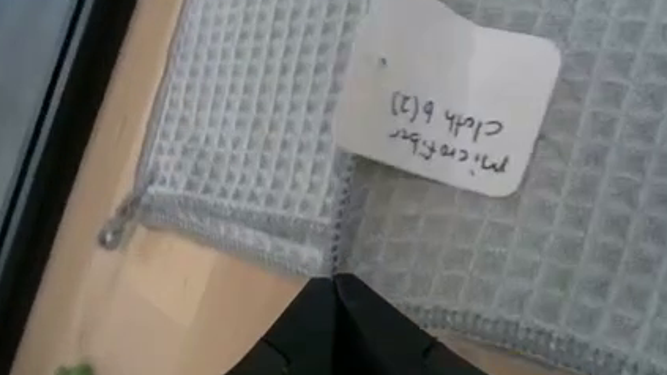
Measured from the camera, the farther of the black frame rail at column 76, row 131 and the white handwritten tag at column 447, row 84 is the black frame rail.
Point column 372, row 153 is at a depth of 156 mm.
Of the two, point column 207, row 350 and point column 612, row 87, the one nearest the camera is point column 612, row 87.
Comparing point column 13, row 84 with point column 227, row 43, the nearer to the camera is point column 227, row 43.
